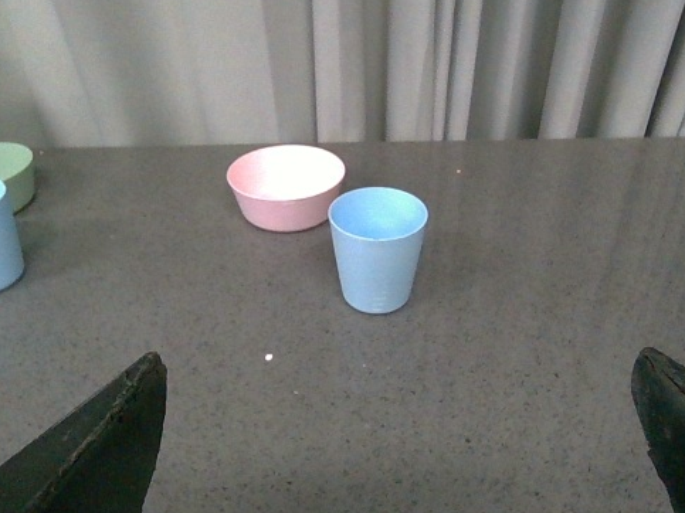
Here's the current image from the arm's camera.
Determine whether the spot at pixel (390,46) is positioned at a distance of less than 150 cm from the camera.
yes

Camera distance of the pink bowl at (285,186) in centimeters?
~62.0 cm

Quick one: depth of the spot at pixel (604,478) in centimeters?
~33.5 cm

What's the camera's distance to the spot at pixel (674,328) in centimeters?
~43.8 cm

